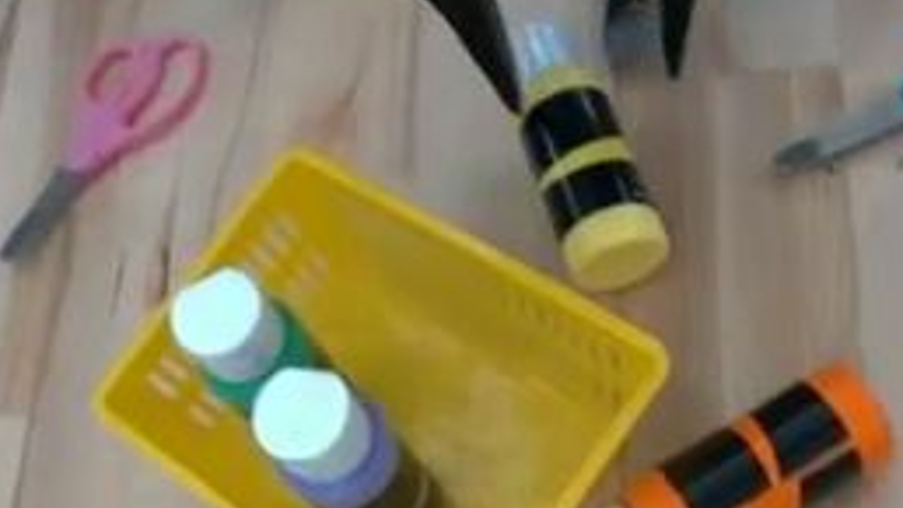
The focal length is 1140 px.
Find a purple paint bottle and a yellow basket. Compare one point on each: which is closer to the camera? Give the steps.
Purple paint bottle: pixel (334, 450), depth ≈ 29.3 cm
Yellow basket: pixel (512, 380), depth ≈ 39.1 cm
Compare the depths: 29.3 < 39.1
Answer: purple paint bottle
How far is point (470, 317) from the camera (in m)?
0.39
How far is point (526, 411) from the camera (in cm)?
38.5
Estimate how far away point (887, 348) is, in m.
0.36
